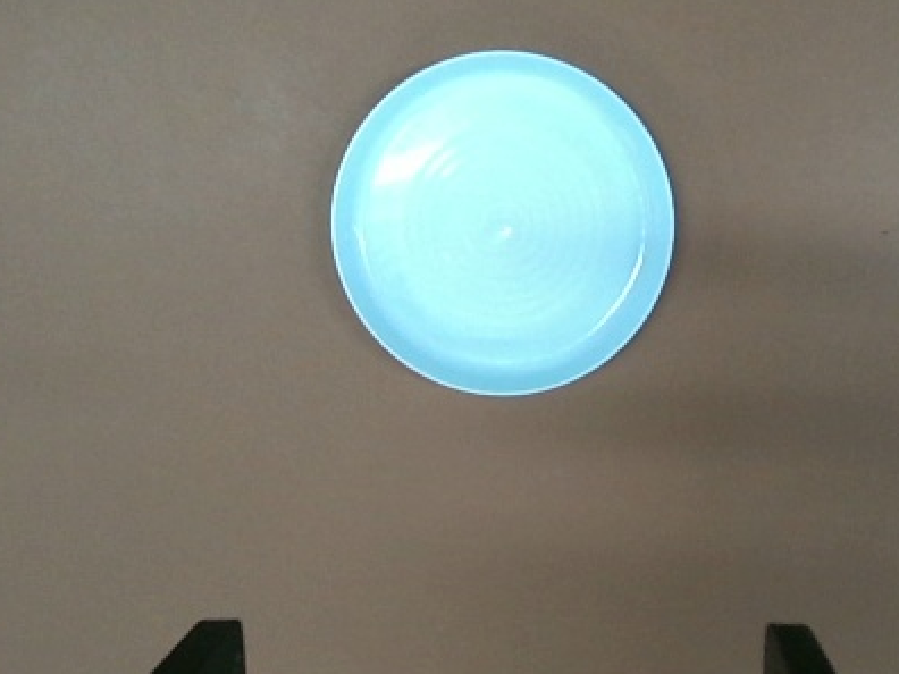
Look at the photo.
What does the light blue plate measure across?
=> 185 millimetres
Need depth of the light blue plate from the camera.
=> 486 millimetres
